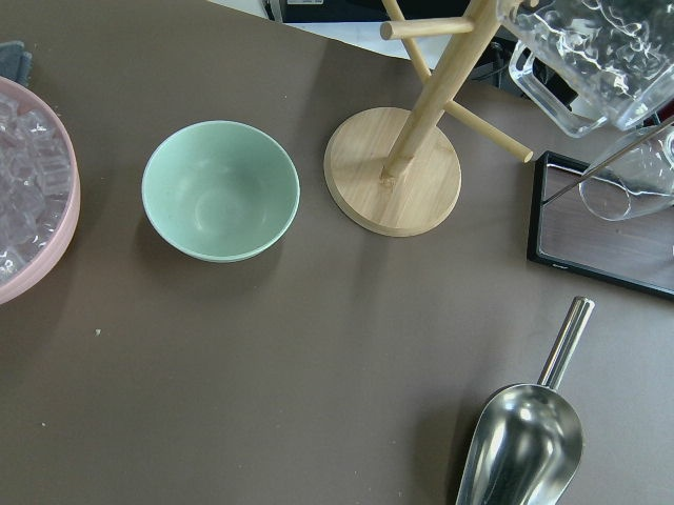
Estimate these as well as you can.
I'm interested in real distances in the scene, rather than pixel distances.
Find the distance between the spot at (271, 400) and the spot at (220, 344).
Answer: 6.7 centimetres
So is the spot at (329, 20) further from the camera than 30 centimetres, would you say? Answer yes or no.
Answer: yes
Which sits in front relative to the camera, the spot at (271, 400) or the spot at (614, 370)?
Answer: the spot at (271, 400)
depth from camera for the spot at (367, 380)
Answer: 45.1 centimetres
What's the depth of the spot at (536, 385) in this frame?
Answer: 43.1 centimetres
what depth is the spot at (220, 344) at
Answer: 43.8 centimetres
the depth at the spot at (337, 300)?
Answer: 47.1 centimetres
